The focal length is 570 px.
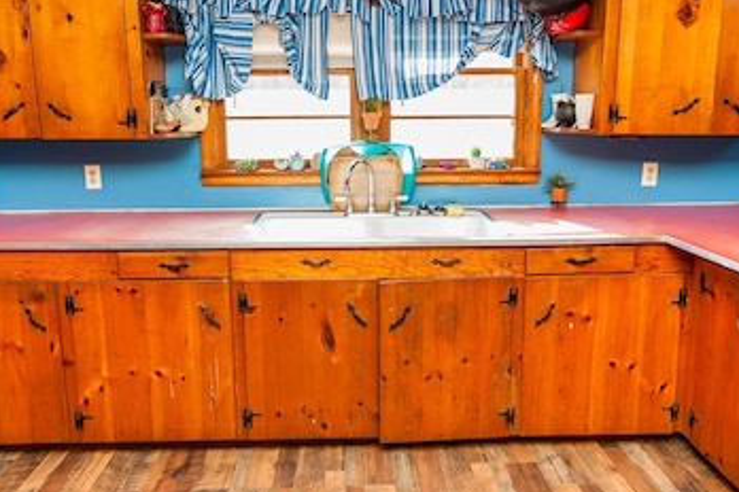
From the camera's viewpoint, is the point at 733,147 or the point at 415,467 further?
the point at 733,147

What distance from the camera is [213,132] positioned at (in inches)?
106

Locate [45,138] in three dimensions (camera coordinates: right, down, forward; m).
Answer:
(-1.36, -0.46, 2.34)

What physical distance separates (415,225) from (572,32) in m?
1.08

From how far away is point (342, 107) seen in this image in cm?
272

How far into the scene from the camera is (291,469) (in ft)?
7.40

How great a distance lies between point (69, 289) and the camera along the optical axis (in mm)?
2153

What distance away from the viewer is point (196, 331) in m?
2.22

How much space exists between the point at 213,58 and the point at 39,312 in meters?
1.28

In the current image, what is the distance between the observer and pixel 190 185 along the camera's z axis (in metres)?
2.72

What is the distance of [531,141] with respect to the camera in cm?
274

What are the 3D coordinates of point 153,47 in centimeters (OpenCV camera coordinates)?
(-95, -88, 243)

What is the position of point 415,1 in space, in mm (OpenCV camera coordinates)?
(201, -1100, 2474)

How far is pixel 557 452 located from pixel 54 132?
240 cm

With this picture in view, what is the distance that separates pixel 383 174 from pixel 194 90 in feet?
3.15

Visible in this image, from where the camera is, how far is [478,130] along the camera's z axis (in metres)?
2.78

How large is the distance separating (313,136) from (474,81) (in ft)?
2.71

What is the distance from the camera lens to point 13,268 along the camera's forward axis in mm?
2132

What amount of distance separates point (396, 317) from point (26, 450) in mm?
1586

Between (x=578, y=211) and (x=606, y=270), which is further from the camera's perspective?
(x=578, y=211)

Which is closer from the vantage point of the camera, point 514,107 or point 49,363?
point 49,363
